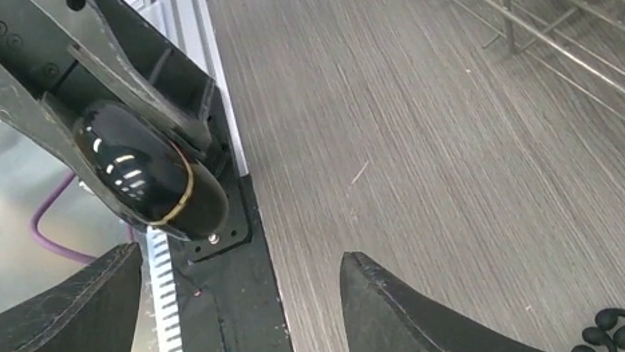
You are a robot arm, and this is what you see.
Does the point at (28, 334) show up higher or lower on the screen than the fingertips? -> The point at (28, 334) is lower in the picture.
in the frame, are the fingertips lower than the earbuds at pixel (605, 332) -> No.
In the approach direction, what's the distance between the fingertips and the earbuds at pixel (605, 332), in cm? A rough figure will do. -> Counting only the direction the gripper points, the earbuds at pixel (605, 332) is ahead of the jaw tips by 6cm.
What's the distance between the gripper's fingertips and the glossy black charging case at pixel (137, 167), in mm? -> The distance separating the glossy black charging case at pixel (137, 167) from the fingertips is 39mm.
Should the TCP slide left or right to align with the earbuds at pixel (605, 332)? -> With the gripper as reference, the earbuds at pixel (605, 332) sits to the right.
